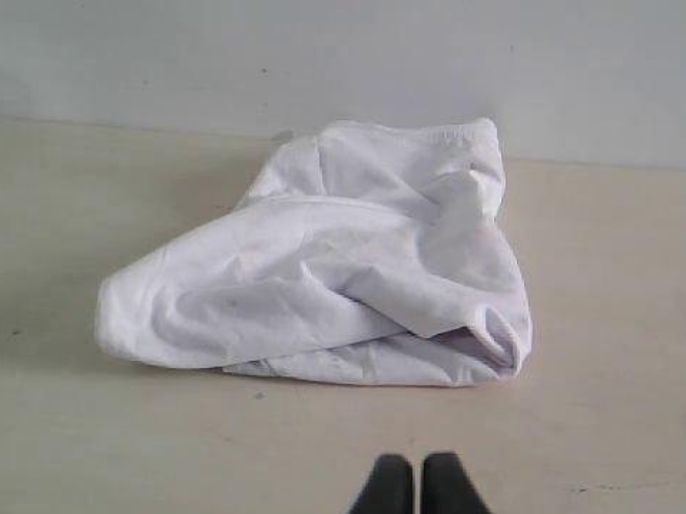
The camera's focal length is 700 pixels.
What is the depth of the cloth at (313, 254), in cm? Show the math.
Physical span ≈ 22.6 cm
Edges: (142, 258), (510, 251)
Span in the image = √((510 − 142)² + (258 − 251)²) = 368 px
Depth = focal length × physical span ÷ span in the image = 700 × 22.6 ÷ 368 = 43.0 cm
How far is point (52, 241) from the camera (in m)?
0.53
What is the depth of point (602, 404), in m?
0.39
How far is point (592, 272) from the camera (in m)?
0.50
